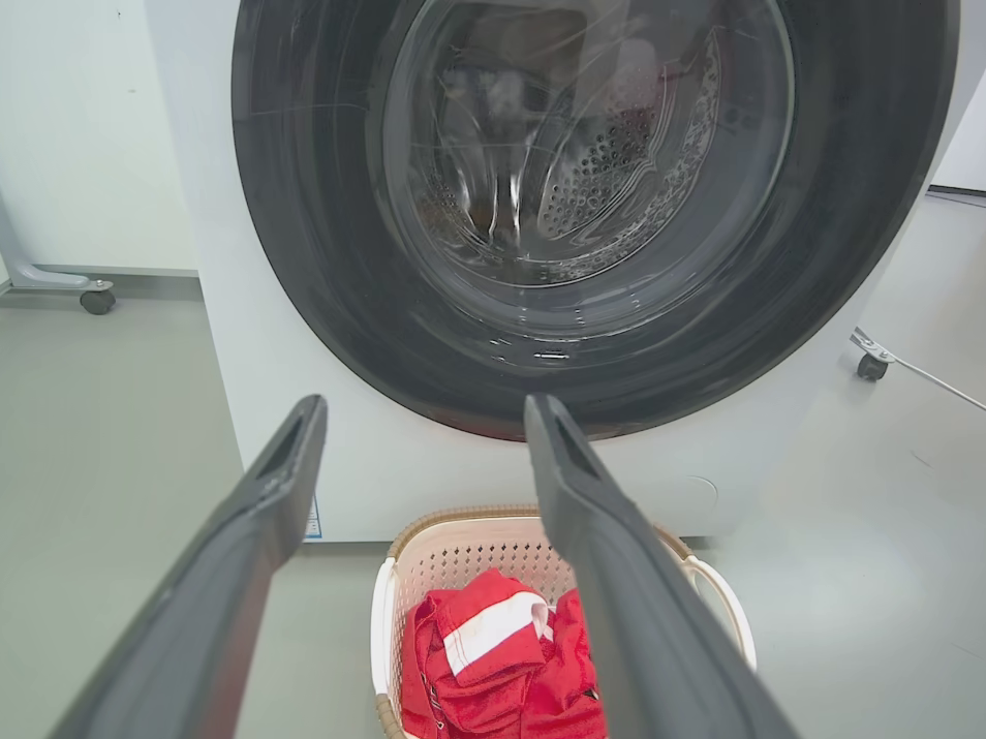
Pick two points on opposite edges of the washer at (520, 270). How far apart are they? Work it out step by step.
Physical span ≈ 54.3 cm
Opposite edges: (199, 270), (879, 270)
Span in pixels = 879 - 199 = 680 px
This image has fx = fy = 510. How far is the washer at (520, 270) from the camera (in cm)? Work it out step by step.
Distance = focal length * physical span / span in pixels = 510 * 54.3 / 680 = 40.7 cm
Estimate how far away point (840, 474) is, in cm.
81.3
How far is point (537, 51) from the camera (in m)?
0.358
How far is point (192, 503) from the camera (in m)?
0.647
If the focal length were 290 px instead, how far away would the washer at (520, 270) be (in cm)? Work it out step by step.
Distance = focal length * physical span / span in pixels = 290 * 54.3 / 680 = 23.2 cm
